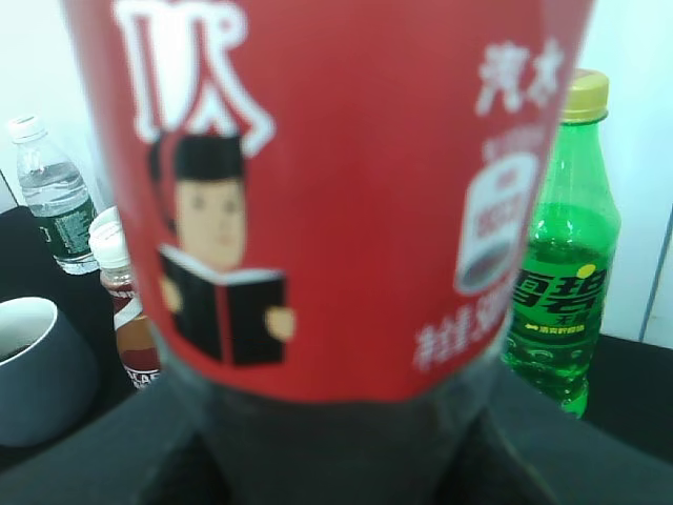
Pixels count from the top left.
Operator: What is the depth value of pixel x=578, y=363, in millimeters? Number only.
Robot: 289
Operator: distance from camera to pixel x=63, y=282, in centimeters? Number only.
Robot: 53.7
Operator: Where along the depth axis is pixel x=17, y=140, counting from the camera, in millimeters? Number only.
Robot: 512
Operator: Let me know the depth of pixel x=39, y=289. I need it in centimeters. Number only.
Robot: 53.3
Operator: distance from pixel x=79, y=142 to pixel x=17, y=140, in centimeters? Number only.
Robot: 10.7
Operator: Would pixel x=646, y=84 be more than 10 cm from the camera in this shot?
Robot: Yes.
